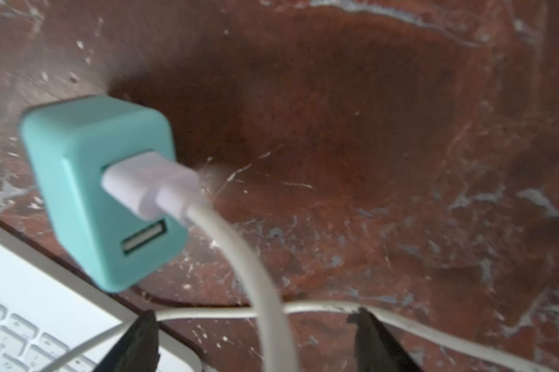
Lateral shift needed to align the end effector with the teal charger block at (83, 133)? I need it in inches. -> left 1.6
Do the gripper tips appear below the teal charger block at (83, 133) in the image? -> yes
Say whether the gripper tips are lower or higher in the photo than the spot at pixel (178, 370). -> higher
